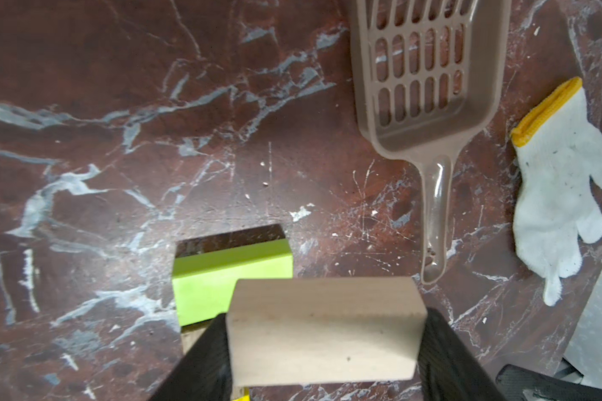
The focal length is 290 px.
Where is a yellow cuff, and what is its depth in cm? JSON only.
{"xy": [553, 102], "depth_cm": 21.0}
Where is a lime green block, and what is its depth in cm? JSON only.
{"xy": [206, 273], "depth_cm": 14.3}
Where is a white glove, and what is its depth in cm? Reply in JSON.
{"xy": [562, 150], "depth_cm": 23.4}
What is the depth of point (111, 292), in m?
0.143
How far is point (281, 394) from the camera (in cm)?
21.1
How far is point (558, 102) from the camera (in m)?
0.209
